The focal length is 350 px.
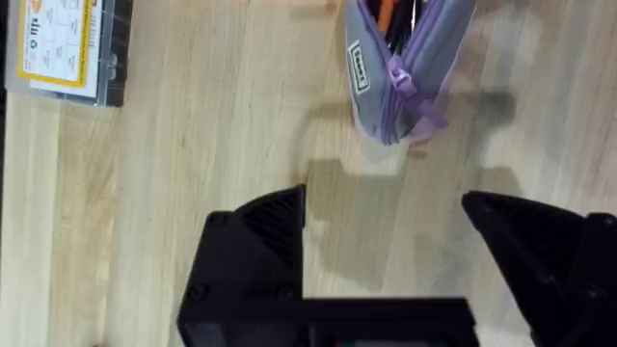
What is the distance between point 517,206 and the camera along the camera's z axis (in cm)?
17.9

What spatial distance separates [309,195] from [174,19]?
237 millimetres

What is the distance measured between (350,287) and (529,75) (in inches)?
9.85

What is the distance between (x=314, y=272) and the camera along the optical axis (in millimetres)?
360

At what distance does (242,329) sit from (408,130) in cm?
22.8

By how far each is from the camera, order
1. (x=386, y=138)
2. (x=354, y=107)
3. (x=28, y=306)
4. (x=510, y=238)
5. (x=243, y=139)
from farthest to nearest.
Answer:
(x=28, y=306)
(x=243, y=139)
(x=354, y=107)
(x=386, y=138)
(x=510, y=238)

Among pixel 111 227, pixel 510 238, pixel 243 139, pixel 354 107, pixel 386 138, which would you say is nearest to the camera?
pixel 510 238

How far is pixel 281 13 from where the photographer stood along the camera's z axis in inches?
13.64

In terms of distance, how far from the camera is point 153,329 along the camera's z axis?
1.381ft

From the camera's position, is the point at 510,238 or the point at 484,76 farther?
the point at 484,76

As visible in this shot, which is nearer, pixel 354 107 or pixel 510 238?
pixel 510 238

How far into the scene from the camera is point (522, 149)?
30.3cm

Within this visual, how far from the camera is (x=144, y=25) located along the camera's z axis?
38.7 cm

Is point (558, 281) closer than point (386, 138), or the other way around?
point (558, 281)

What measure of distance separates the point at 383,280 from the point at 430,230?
66mm

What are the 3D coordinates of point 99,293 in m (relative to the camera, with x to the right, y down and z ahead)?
(-0.257, 0.145, 0.439)

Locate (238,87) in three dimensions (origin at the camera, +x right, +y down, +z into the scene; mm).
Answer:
(-70, -93, 365)

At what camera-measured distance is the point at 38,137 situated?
44.1 centimetres

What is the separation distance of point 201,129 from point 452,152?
255 mm

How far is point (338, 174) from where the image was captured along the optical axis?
34.5 cm

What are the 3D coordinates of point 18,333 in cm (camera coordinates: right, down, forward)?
(-39.7, 21.5, 48.7)

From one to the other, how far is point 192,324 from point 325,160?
9.73 inches

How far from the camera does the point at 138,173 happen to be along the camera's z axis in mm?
406
